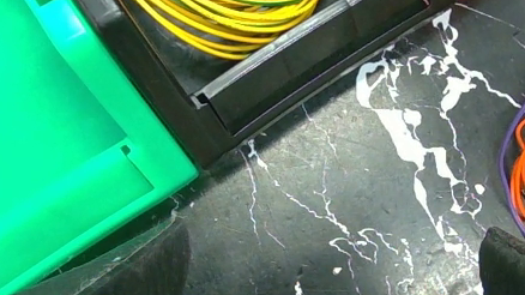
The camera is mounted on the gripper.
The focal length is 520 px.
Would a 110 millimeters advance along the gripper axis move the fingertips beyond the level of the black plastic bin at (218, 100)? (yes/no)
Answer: Yes.
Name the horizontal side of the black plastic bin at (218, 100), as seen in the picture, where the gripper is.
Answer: Right.
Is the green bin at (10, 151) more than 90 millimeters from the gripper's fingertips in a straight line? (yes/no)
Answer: Yes.
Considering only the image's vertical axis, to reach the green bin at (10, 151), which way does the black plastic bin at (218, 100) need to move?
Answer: Down.
